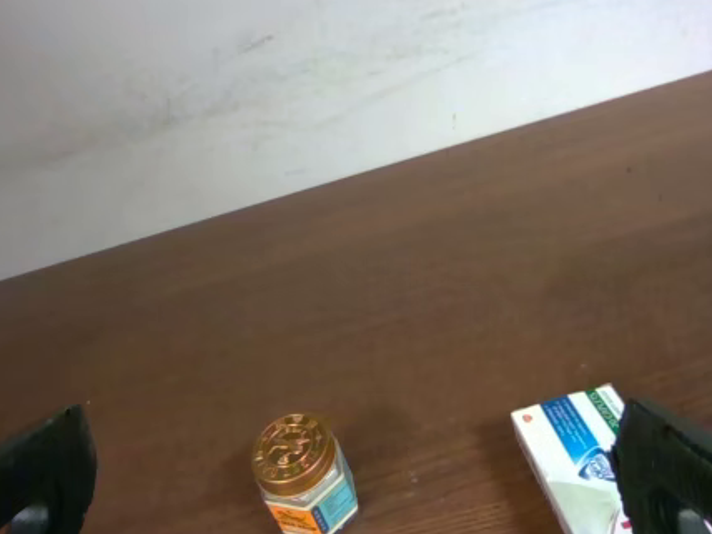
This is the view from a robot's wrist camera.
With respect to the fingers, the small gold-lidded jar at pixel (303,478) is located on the left.
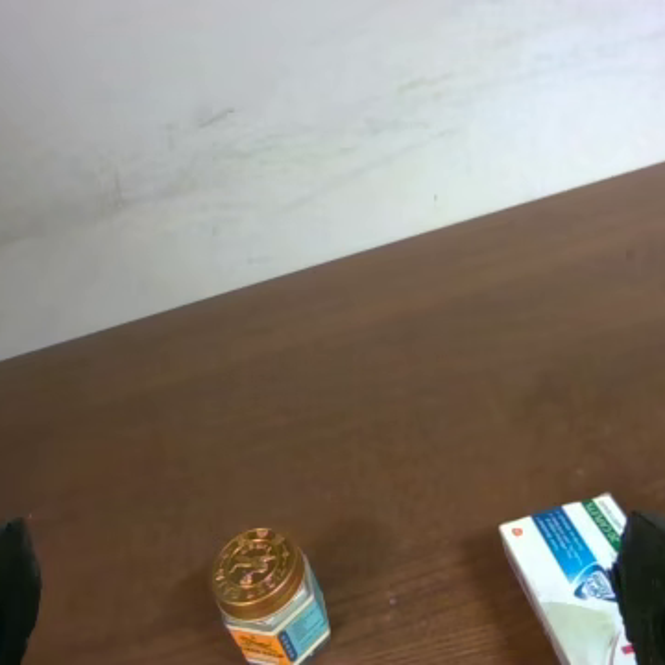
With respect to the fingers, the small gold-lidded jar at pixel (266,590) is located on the left.
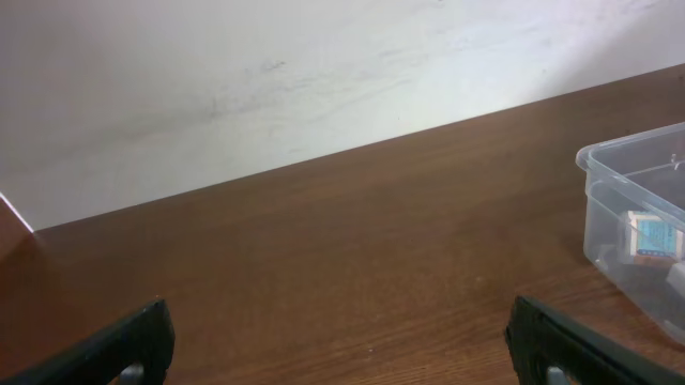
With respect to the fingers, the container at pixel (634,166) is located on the right.
